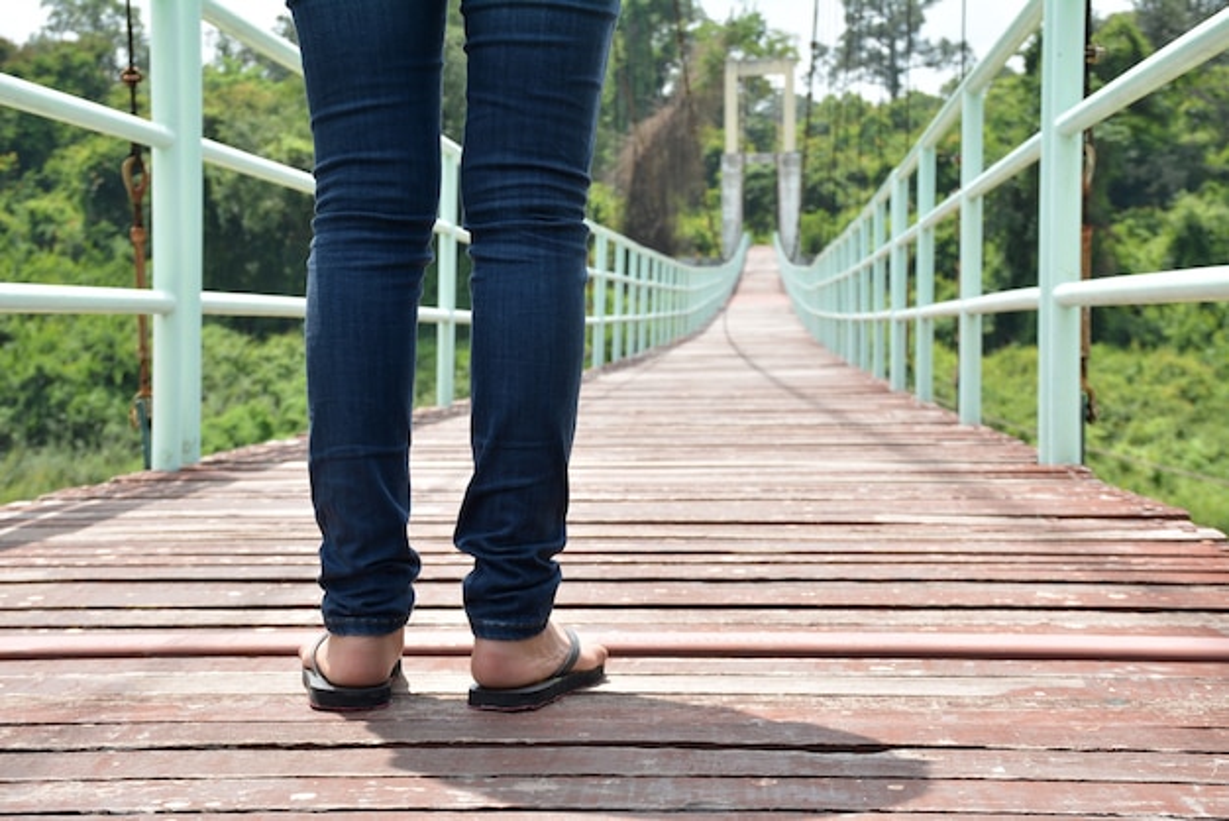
Can I get the width of the horizontal railing bar at (258,167)? Use a full sentence.
Answer:
The real-world width of the horizontal railing bar at (258,167) is close to 4 centimetres.
I need the length of the jeans hem at (364,625). Use a full sentence.
Answer:
Lengthwise, the jeans hem at (364,625) comes in at around 10 centimetres.
Give the 3D distance separating the horizontal railing bar at (258,167) and the jeans hem at (364,625). Use a full sentence.
Answer:
A straight line from the horizontal railing bar at (258,167) to the jeans hem at (364,625) would be 209 centimetres long.
Check which of the horizontal railing bar at (258,167) and the jeans hem at (364,625) is farther from the camera. Use a full sentence.
Answer:
As for the horizontal railing bar at (258,167) and the jeans hem at (364,625), the farther away is the horizontal railing bar.
